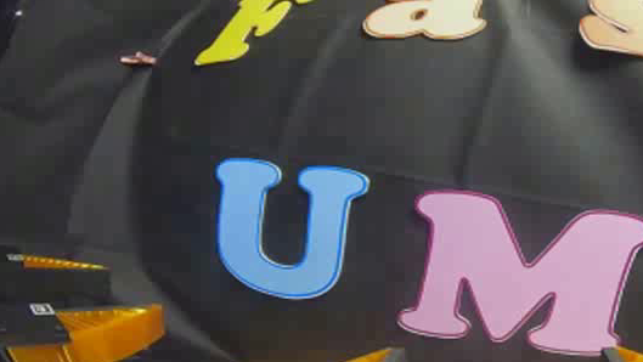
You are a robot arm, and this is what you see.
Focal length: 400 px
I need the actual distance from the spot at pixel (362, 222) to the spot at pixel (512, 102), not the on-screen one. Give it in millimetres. ~350 mm
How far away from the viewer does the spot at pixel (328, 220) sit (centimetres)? Its depth is about 73.7 cm.
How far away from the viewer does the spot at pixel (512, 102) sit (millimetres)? Roughly 606 mm from the viewpoint.
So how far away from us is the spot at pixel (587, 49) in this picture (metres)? The spot at pixel (587, 49) sits about 0.559 m away.
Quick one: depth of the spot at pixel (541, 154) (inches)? 22.3 in from the camera.
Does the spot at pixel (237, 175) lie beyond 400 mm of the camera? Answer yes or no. Yes
